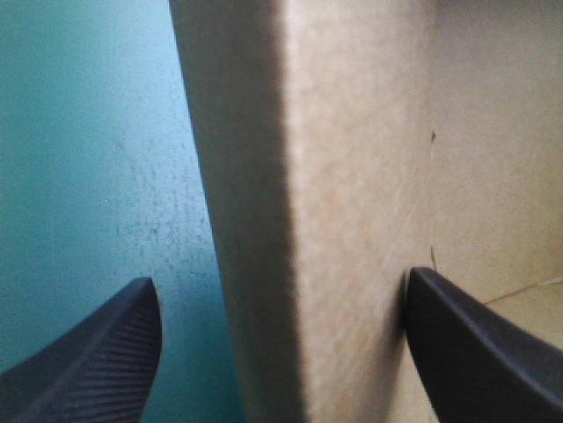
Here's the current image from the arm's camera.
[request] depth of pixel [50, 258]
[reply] 33.2 cm
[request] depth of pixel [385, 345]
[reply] 11.4 cm
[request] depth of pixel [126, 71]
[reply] 41.0 cm
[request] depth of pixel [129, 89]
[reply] 40.4 cm
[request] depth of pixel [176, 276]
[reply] 35.1 cm
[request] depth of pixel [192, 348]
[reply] 33.3 cm
